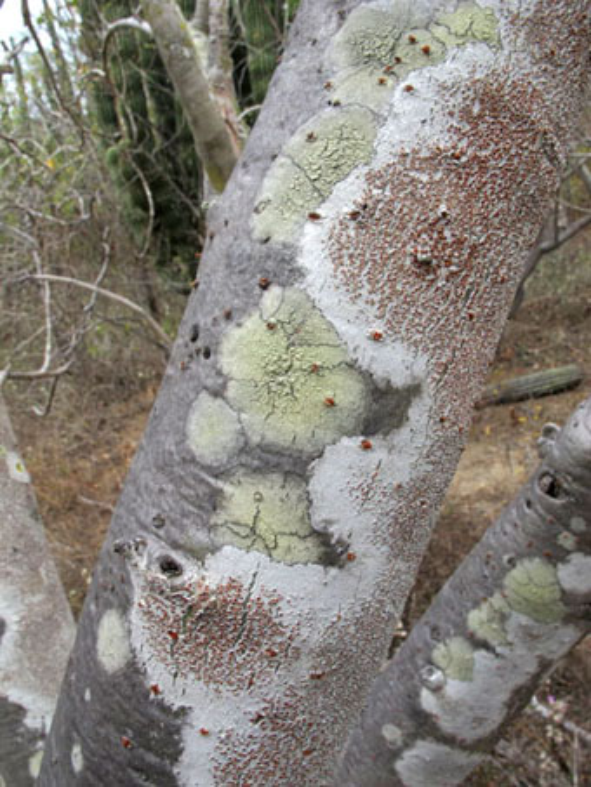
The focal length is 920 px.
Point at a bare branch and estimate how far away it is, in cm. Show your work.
Pixel: (110, 296)
Opposite edges: (28, 275), (171, 341)
Size in the image = sqrt((171 - 28)^2 + (341 - 275)^2) = 157 px
Real size: about 28.0 cm
Distance from the camera = focal length * real size / size in the image = 920 * 28.0 / 157 = 164.1 cm
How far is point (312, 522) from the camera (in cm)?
57.6
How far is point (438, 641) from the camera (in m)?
0.901
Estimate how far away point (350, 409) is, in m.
0.575
